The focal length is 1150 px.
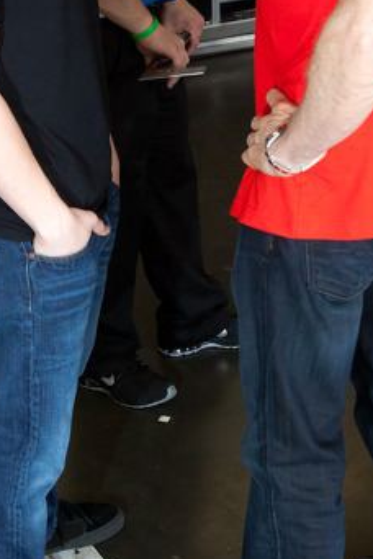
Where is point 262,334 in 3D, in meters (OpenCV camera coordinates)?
(0.11, 0.08, 1.71)

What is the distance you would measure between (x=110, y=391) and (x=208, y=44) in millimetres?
3502

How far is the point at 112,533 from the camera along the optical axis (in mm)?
2513

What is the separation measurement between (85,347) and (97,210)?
25cm

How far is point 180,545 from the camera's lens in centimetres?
248

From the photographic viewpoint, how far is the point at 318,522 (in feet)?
5.83

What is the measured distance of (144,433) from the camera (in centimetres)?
287

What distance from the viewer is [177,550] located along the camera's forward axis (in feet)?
8.10

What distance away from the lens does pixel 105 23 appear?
263cm

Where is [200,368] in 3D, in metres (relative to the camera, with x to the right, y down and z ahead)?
(0.04, 0.24, 3.16)

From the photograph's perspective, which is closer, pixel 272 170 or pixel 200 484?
pixel 272 170

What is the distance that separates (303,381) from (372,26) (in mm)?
580

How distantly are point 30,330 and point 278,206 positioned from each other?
478 mm

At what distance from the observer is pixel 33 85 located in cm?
171

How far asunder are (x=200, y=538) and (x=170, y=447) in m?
0.35

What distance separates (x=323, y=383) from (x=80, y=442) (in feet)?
4.09

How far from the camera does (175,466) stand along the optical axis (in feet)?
9.00

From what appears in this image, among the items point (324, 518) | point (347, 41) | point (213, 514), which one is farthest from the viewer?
point (213, 514)

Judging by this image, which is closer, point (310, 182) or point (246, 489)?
point (310, 182)

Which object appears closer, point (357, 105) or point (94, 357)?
point (357, 105)

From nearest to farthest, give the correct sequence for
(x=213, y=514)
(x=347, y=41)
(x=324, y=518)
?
1. (x=347, y=41)
2. (x=324, y=518)
3. (x=213, y=514)

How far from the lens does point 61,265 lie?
5.96ft

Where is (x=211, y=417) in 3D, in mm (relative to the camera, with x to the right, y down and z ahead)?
(63, 339, 2923)
